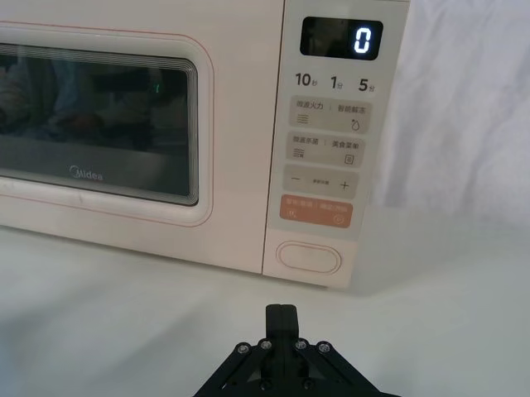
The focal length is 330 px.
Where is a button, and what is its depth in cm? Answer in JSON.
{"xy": [296, 255], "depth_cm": 29.3}
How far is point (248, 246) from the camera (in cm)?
30.0
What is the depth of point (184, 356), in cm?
23.9
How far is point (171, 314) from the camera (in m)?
0.275
